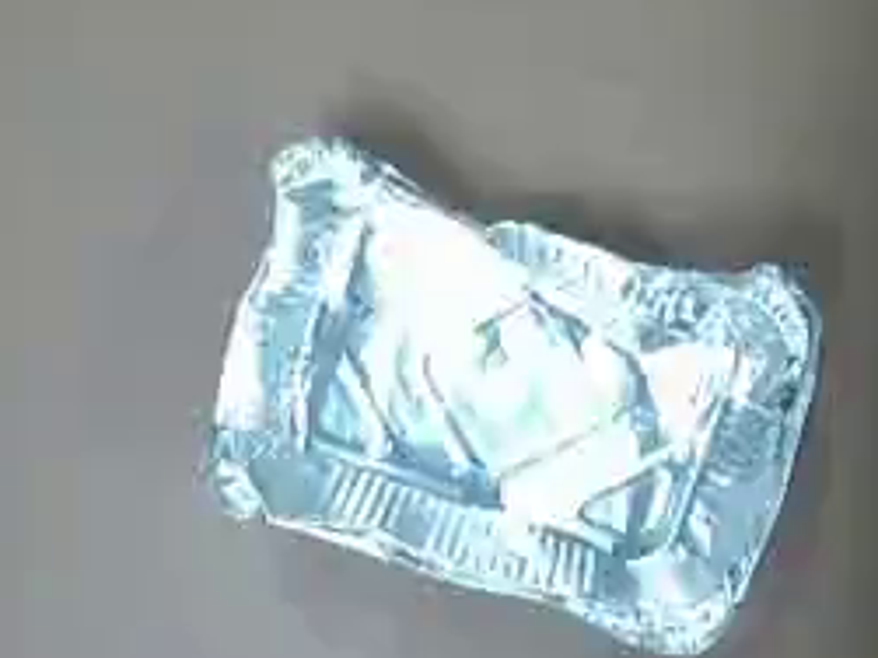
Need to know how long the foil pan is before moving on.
~9.2 inches

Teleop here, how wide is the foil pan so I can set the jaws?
~5.8 inches

